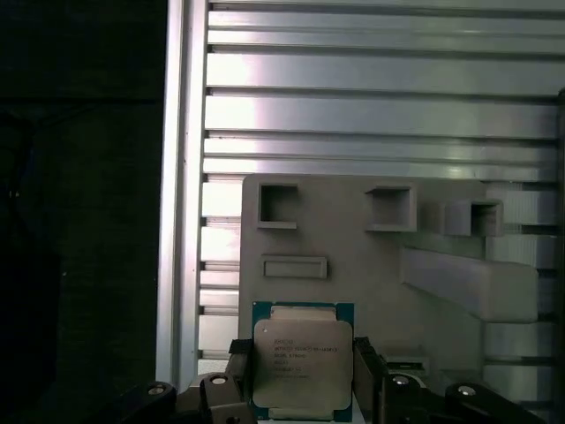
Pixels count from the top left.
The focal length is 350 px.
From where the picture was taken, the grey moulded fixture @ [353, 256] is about 31.0 centimetres away.
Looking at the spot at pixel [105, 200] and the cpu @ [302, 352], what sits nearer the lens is the cpu @ [302, 352].
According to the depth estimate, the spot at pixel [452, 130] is 31.9 centimetres from the camera.
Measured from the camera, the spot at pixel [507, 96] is 32.0 centimetres away.
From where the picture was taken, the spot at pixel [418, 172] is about 31.9 centimetres away.
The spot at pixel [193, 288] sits 31.6 centimetres from the camera.
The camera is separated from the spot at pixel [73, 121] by 116.6 centimetres.
